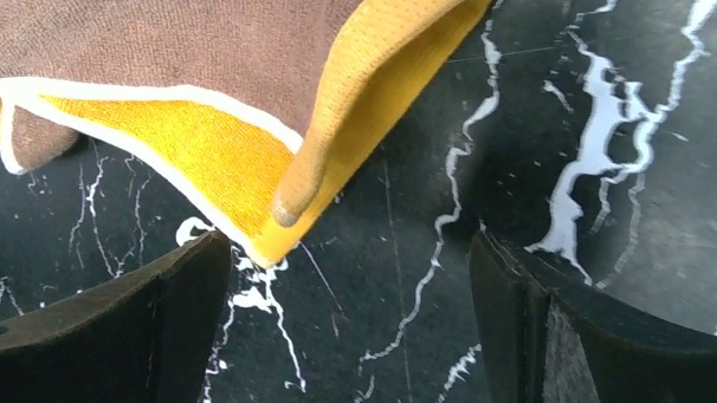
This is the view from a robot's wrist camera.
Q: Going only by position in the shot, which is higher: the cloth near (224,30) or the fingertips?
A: the cloth near (224,30)
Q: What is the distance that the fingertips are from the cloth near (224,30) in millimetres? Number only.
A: 81
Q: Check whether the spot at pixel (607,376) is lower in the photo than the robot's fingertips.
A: yes
